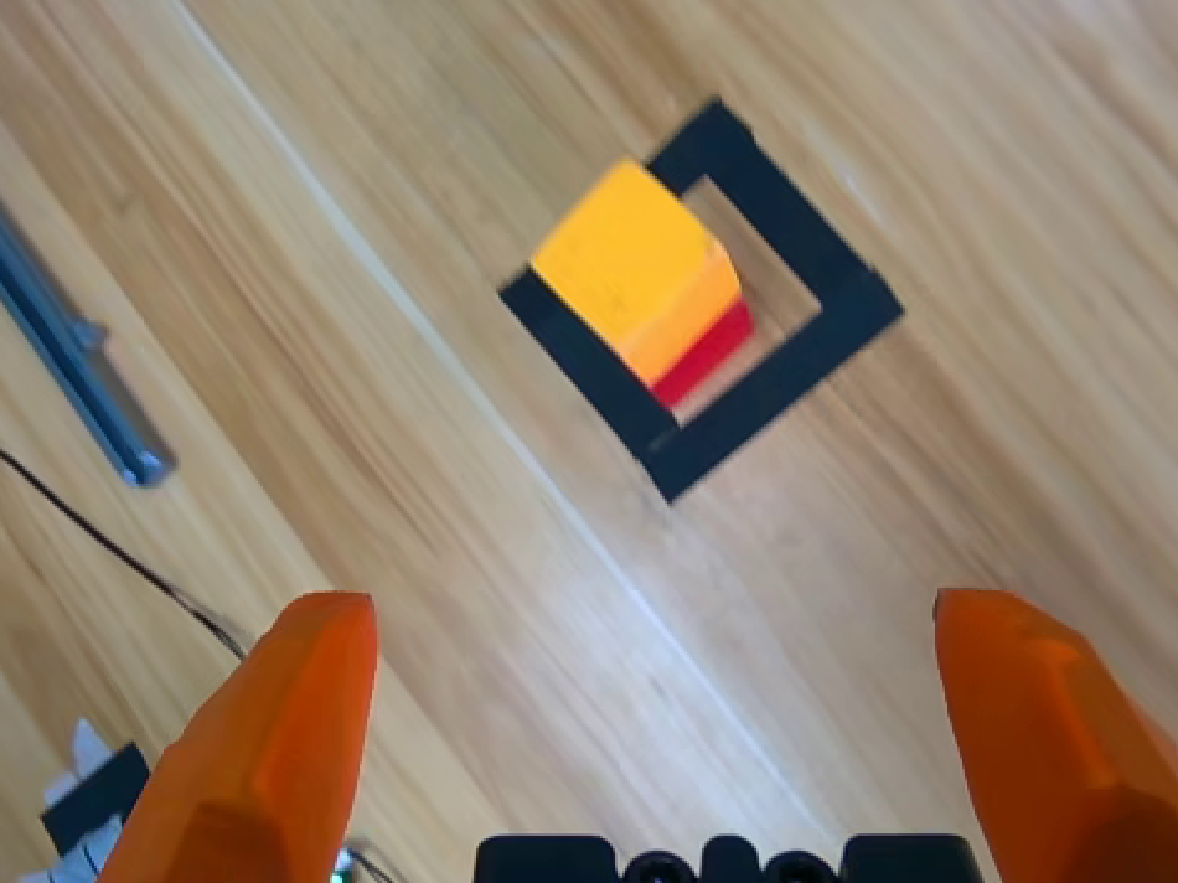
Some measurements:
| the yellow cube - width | 5.1 centimetres |
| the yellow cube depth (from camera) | 26.2 centimetres |
